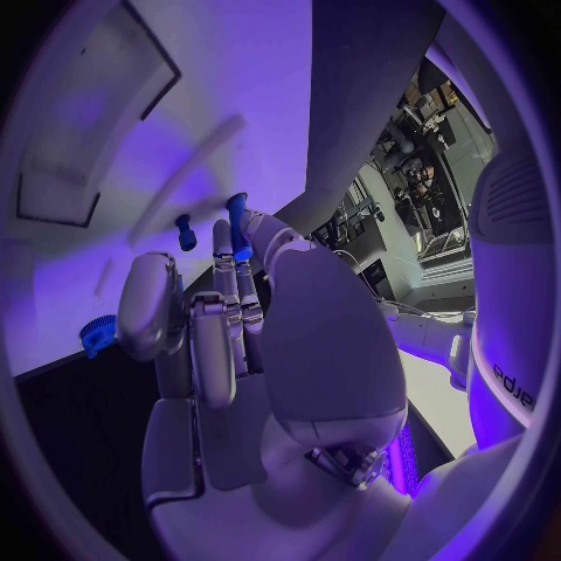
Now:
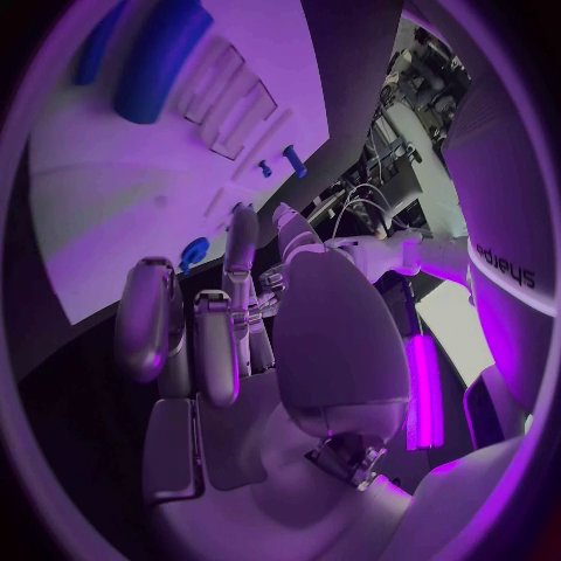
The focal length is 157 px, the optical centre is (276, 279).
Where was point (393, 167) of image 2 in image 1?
[359, 226]
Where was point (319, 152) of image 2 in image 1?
[288, 208]
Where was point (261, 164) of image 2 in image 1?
[179, 221]
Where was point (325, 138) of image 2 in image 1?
[299, 192]
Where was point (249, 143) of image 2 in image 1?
[146, 180]
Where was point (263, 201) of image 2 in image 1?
[203, 267]
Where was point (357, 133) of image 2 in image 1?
[337, 190]
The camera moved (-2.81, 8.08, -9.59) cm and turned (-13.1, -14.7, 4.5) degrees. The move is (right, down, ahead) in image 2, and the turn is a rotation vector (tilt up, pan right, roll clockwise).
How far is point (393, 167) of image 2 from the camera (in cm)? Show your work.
In image 1: (359, 226)
Lens distortion: too large to triangulate
Depth ≈ 105.4 cm
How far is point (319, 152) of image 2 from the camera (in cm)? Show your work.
In image 1: (288, 208)
Lens distortion: too large to triangulate
Depth ≈ 31.5 cm
